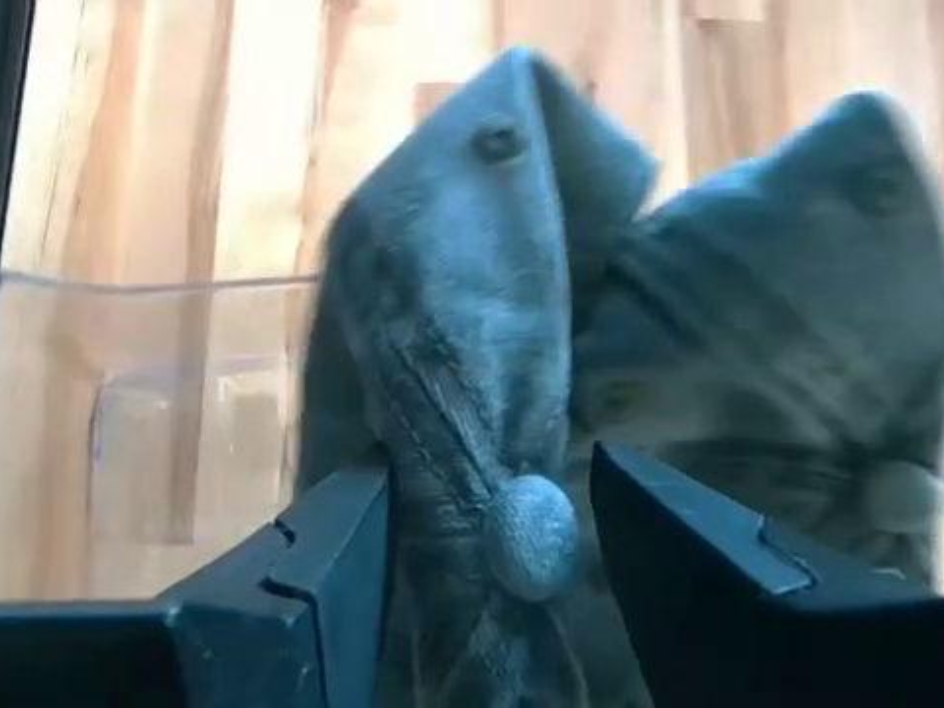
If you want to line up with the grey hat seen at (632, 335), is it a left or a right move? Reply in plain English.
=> In this image, the grey hat seen at (632, 335) sits on the gripper's right.
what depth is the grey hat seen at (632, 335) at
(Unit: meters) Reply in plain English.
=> The camera is separated from the grey hat seen at (632, 335) by 0.136 m.
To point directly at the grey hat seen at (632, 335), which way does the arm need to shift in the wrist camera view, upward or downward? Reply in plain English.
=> As shown by the wrist cam, the gripper reaches the grey hat seen at (632, 335) in aim by moving up.
